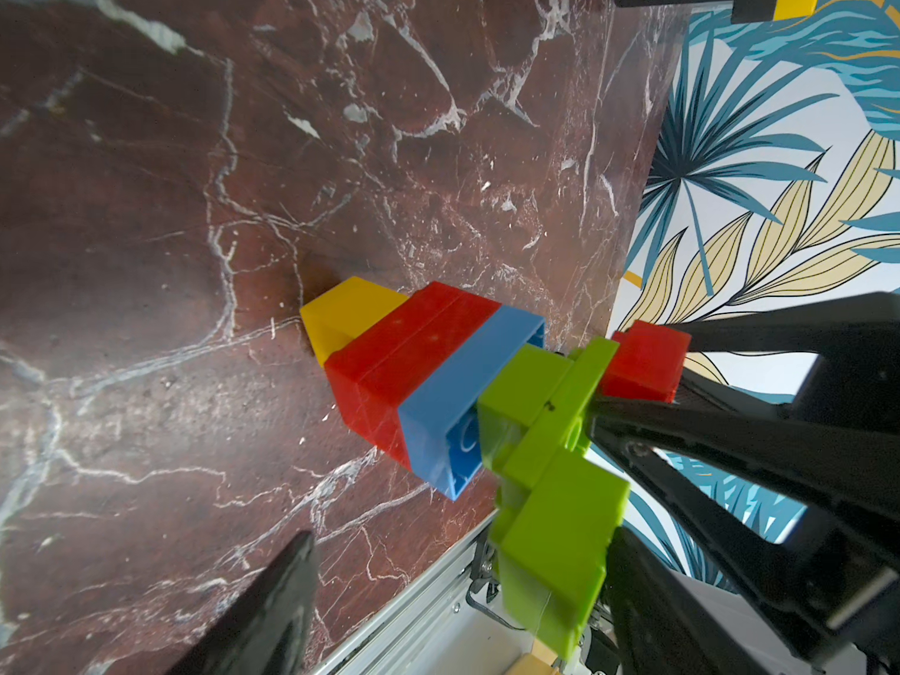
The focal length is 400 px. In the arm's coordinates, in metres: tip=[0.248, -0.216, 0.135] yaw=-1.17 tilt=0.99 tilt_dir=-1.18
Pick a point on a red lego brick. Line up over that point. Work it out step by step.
Red lego brick: pixel (646, 367)
Where the gripper would land: (207, 377)
Error right in the image: about 0.078 m
Error up in the image: about 0.014 m
Image right, in the arm's axes = (cos(yaw), sin(yaw)) = (cos(-1.17), sin(-1.17)) = (0.390, -0.921)
Image up, in the arm's axes = (-sin(yaw), cos(yaw)) = (0.921, 0.390)
Move = error right * image right + error up * image up = 0.078 * (0.390, -0.921) + 0.014 * (0.921, 0.390) = (0.043, -0.066) m
New position = tip + move = (0.248, -0.216) + (0.043, -0.066) = (0.291, -0.282) m
Distance to move = sqrt(0.043^2 + (-0.066)^2) = 0.079 m
Lined up to begin with (within 0.02 m)? 0.079 >= 0.02, so no
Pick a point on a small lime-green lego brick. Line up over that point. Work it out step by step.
Small lime-green lego brick: pixel (512, 401)
Where the gripper would land: (207, 377)
Error right in the image: about 0.038 m
Error up in the image: about 0.013 m (measured in the arm's xy plane; from this camera angle, the point appears below the landing spot)
Image right, in the arm's axes = (cos(yaw), sin(yaw)) = (cos(-1.17), sin(-1.17)) = (0.390, -0.921)
Image up, in the arm's axes = (-sin(yaw), cos(yaw)) = (0.921, 0.390)
Move = error right * image right + error up * image up = 0.038 * (0.390, -0.921) + 0.013 * (0.921, 0.390) = (0.027, -0.030) m
New position = tip + move = (0.248, -0.216) + (0.027, -0.030) = (0.275, -0.246) m
Distance to move = sqrt(0.027^2 + (-0.030)^2) = 0.040 m
Lined up to begin with (within 0.02 m)? 0.040 >= 0.02, so no
